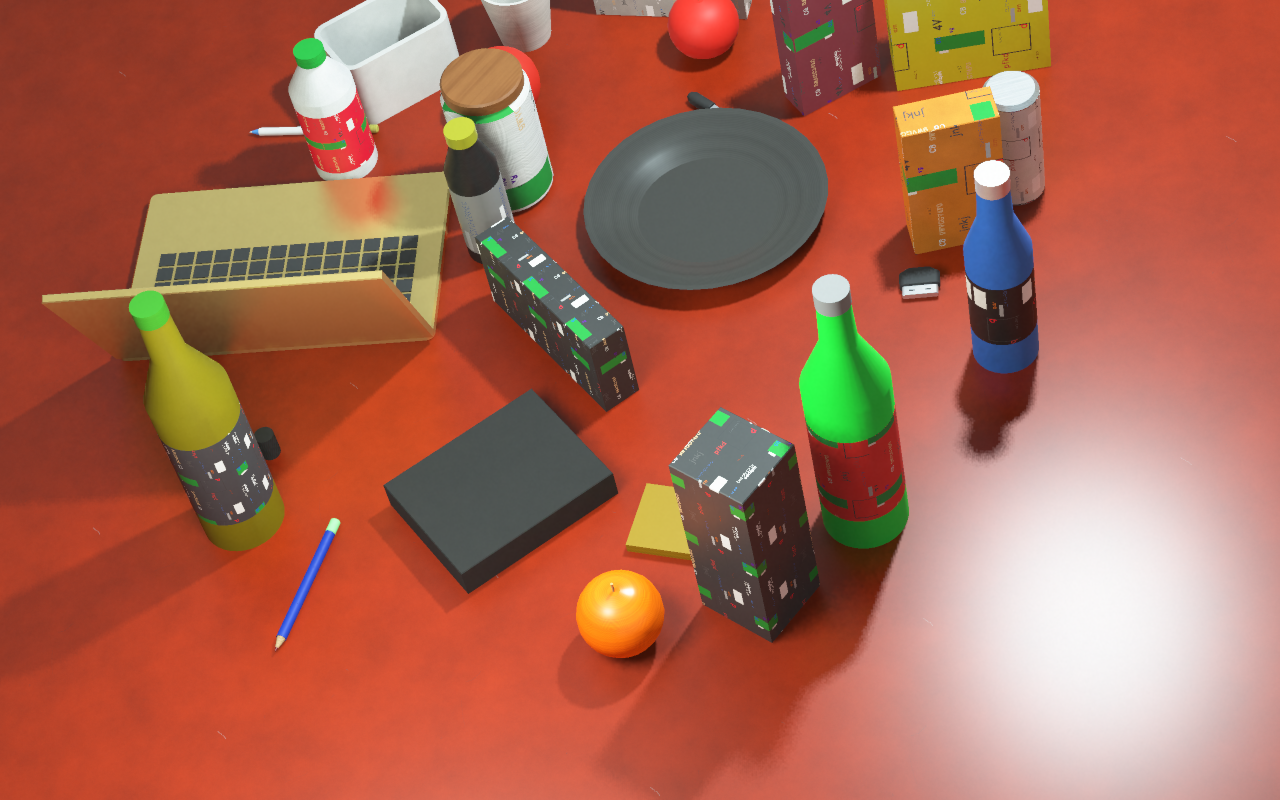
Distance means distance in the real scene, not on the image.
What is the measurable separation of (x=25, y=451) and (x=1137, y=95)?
112.6cm

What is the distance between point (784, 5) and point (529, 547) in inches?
23.14

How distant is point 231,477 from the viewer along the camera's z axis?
92.28 inches

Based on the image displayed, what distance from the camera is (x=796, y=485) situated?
85.72 inches

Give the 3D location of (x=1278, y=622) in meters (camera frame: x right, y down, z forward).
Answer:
(0.527, 0.184, 2.201)

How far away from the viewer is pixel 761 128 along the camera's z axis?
8.618 ft

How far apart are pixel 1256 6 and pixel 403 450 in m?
0.96

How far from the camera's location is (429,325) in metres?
2.52

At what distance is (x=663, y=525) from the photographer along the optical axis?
2351 millimetres

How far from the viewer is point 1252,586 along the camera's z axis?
2227mm

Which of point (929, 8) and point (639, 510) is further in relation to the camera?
point (929, 8)

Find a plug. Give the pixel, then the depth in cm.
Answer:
(919,282), 247.8 cm

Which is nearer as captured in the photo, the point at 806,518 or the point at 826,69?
the point at 806,518

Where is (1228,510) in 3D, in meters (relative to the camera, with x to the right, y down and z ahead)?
(0.503, 0.094, 2.278)

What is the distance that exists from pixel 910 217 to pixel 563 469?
40.7 centimetres

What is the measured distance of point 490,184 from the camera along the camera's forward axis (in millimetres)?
2517

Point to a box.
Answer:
(557, 313)

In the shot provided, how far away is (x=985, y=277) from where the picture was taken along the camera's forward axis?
231.3 cm

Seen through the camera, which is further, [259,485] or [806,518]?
[259,485]
